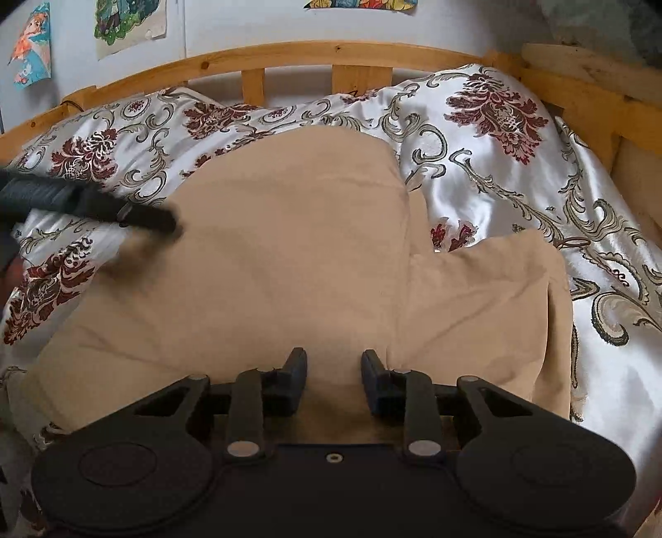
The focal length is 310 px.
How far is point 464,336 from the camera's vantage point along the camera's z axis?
0.439 feet

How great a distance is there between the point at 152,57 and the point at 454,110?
0.780 m

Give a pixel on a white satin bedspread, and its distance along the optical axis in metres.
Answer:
(496, 186), 0.294 metres

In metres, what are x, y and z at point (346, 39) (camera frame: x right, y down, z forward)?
(0.018, -0.541, 0.525)

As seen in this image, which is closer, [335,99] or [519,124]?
[519,124]

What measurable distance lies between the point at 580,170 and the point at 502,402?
0.380 m

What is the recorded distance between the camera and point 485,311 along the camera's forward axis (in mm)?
142

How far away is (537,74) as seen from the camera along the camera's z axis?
1.275 ft

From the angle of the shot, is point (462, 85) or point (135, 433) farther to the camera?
point (462, 85)

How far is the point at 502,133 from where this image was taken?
0.331 m

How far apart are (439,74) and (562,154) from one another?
0.266 metres

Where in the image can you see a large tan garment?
(289, 248)

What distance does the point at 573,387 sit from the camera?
112mm

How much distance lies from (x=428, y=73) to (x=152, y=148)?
57.9cm

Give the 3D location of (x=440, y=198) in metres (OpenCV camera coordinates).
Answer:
(0.100, -0.084, 0.283)

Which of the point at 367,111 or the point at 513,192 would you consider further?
the point at 367,111

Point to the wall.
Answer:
(176, 33)

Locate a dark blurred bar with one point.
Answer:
(95, 206)

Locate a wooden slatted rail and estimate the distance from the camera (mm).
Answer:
(289, 54), 515 mm

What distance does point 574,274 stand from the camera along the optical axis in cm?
17.2

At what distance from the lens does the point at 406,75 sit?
52.9cm

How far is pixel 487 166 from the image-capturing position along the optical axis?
0.305 metres
